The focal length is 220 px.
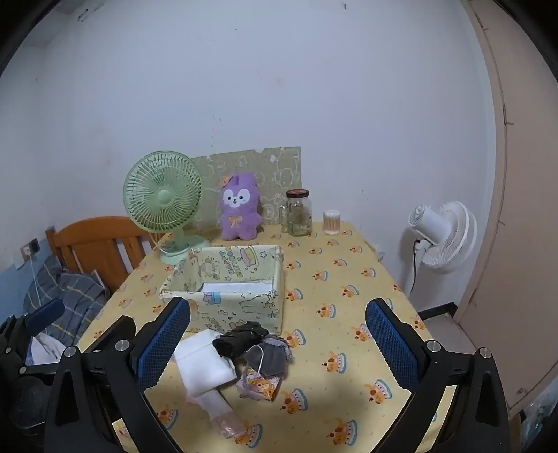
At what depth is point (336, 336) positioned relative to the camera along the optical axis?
0.321 meters

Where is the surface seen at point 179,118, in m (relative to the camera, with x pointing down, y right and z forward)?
(-0.427, -0.349, 0.619)

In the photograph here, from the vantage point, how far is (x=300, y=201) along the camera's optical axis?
2.116 ft

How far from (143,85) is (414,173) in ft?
3.694

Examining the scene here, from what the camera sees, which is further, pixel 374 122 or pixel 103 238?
pixel 103 238

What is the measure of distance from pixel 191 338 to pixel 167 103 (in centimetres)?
76.0

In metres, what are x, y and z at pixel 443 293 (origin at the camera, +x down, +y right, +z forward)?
(0.333, 1.013, 0.996)

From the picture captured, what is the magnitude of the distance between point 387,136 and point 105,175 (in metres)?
1.156

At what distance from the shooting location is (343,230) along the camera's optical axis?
0.705 m

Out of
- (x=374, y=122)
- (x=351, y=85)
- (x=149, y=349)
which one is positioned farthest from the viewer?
(x=374, y=122)

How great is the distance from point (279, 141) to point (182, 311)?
68.2cm

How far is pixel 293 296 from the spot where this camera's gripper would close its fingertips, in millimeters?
311

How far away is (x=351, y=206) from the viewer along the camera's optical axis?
2.518ft

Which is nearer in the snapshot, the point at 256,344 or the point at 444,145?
the point at 256,344

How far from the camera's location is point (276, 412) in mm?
209

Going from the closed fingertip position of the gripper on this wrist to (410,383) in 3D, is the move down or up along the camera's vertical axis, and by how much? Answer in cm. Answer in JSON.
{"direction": "down", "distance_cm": 1.9}

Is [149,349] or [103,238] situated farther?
[103,238]

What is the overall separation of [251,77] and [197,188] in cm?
43.3

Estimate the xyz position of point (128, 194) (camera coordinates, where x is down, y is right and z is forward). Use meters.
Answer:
(-0.108, -0.363, 0.424)

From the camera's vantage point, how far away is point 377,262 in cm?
50.7

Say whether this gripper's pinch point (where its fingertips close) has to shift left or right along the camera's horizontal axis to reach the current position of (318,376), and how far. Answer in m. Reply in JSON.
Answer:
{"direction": "right", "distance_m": 0.057}

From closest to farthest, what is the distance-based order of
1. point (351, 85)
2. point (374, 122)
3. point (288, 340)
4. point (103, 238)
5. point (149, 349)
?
point (149, 349), point (288, 340), point (351, 85), point (374, 122), point (103, 238)

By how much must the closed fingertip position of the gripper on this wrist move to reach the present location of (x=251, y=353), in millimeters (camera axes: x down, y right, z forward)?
(111, -34, 118)

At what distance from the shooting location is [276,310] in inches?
12.07

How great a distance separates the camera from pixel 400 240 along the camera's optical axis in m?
0.829

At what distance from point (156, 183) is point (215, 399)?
0.467 m

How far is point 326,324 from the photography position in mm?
347
